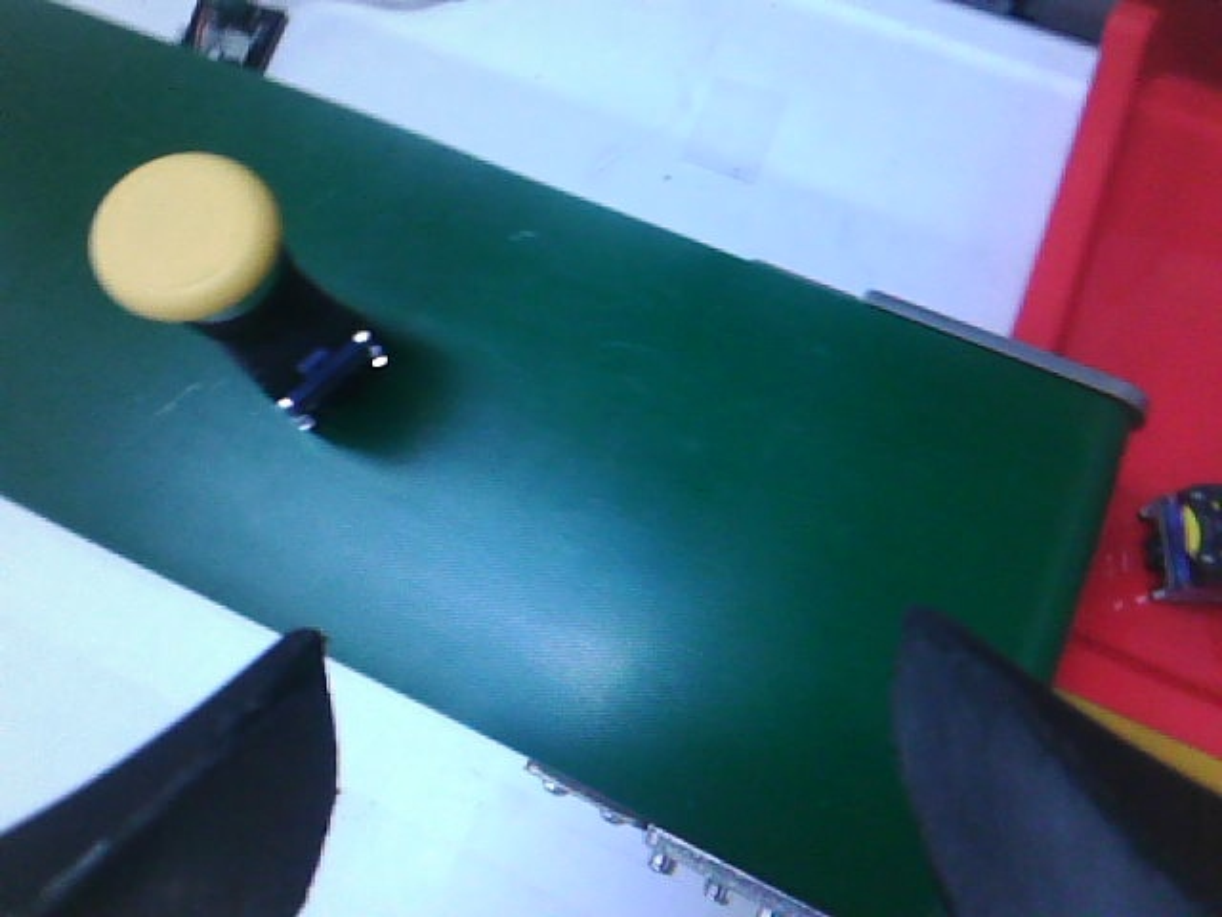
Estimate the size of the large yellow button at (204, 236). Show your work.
Physical size ≈ 3.1 cm
Edge pixels: (90, 236), (279, 236)
Apparent size = 279 - 90 = 189 px
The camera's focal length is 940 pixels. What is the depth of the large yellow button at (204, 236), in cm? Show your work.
Depth = focal length × physical size / apparent size = 940 × 3.1 / 189 = 15.4 cm
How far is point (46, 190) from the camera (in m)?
0.282
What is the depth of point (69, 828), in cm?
7.3
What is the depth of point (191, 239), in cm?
15.9
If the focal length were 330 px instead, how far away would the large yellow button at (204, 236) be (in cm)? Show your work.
Depth = focal length × physical size / apparent size = 330 × 3.1 / 189 = 5.4 cm
